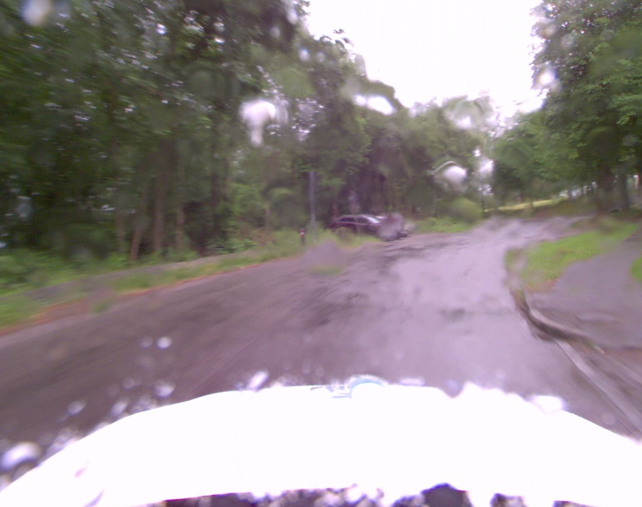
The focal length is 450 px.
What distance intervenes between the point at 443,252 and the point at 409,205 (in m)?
31.5

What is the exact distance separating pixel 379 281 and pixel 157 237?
11.3m

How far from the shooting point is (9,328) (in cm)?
676

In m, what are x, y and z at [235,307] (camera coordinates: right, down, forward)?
(-1.43, 0.88, 7.81)

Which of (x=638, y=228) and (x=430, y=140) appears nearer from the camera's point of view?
(x=638, y=228)

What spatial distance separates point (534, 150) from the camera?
2300 inches

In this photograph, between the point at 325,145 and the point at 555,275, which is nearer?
the point at 555,275

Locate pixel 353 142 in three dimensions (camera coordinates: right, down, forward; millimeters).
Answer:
(3448, -11136, 44253)

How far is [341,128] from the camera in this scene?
44.9 meters

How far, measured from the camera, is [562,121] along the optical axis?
26.2 meters

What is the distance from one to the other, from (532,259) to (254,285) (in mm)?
7566

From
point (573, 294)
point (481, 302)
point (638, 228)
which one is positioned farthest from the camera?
point (638, 228)

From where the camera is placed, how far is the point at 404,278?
1026 cm

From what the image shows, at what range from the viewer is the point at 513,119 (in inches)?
2381

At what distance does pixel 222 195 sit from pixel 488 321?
67.0 ft

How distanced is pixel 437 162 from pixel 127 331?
2048 inches

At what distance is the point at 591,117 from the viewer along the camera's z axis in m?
22.1

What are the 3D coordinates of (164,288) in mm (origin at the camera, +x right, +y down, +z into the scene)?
(-3425, 734, 10128)

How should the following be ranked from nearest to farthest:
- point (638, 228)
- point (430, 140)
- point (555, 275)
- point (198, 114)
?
1. point (555, 275)
2. point (198, 114)
3. point (638, 228)
4. point (430, 140)

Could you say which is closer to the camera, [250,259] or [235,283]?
[235,283]

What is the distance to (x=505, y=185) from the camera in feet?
204

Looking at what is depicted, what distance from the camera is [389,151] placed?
159ft

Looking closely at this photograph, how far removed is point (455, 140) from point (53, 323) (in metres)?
54.1
